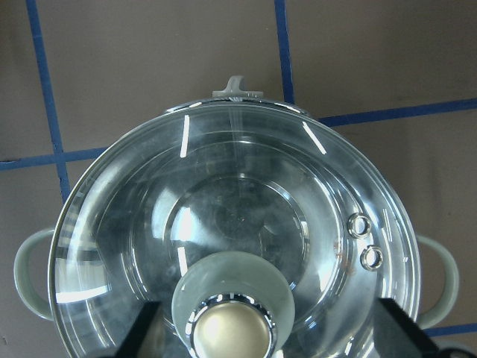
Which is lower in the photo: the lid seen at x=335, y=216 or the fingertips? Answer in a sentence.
The fingertips are lower in the photo.
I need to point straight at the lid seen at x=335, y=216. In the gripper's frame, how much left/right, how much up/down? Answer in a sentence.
The in-plane displacement from the gripper axis to the lid seen at x=335, y=216 amounts to 0.056 m to the right and 0.023 m up.
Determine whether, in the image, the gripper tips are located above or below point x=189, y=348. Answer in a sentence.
The gripper tips appear above point x=189, y=348 in the image.
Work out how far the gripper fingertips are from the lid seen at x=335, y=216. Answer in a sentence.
From the end effector fingertips to the lid seen at x=335, y=216 it is 0.109 m.
